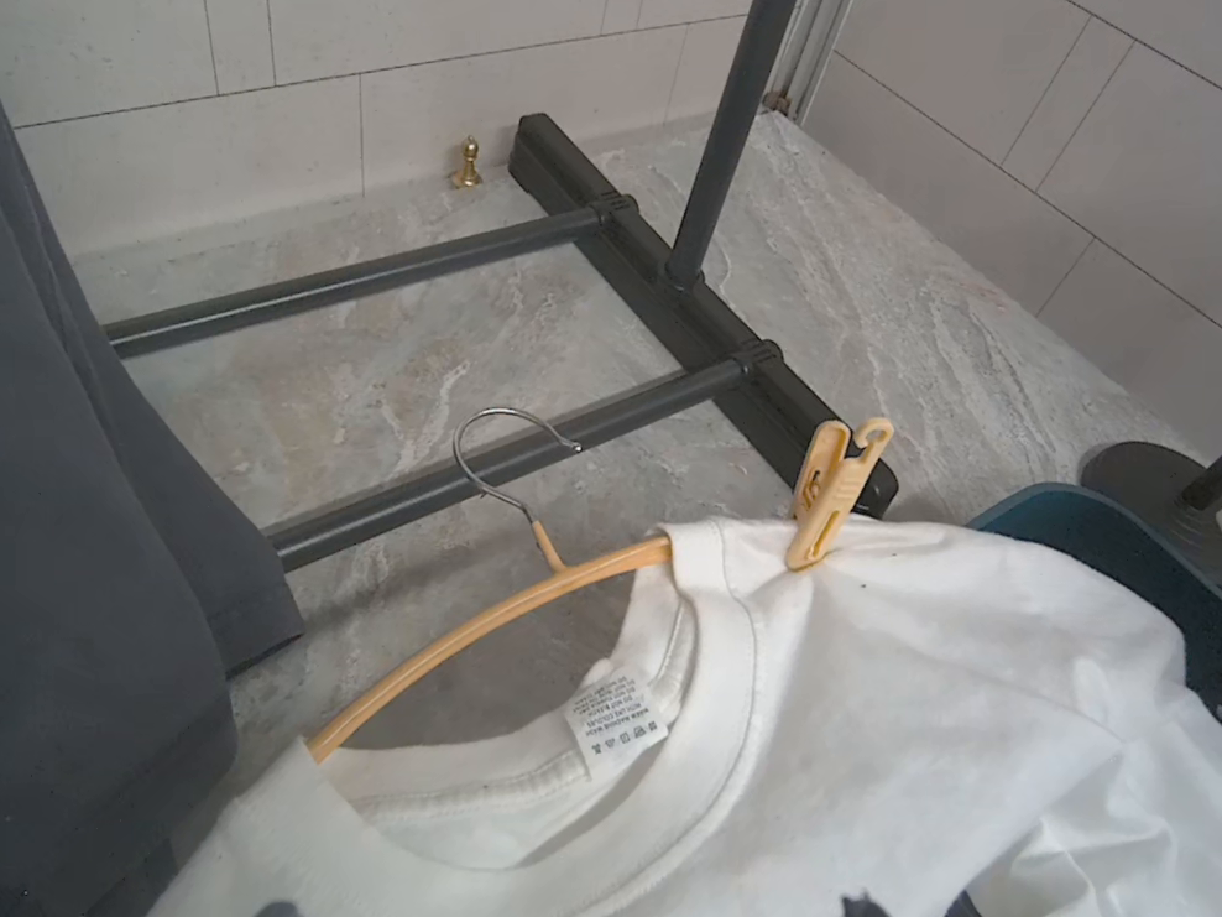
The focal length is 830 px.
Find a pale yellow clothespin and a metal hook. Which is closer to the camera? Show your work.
Pale yellow clothespin: pixel (835, 475), depth ≈ 31.2 cm
Metal hook: pixel (522, 413), depth ≈ 48.2 cm
Depths: 31.2 < 48.2
Answer: pale yellow clothespin
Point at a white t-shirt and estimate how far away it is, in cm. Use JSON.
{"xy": [572, 915], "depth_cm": 22.9}
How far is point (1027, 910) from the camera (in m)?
0.276
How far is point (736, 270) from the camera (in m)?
0.617
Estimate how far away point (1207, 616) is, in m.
0.422
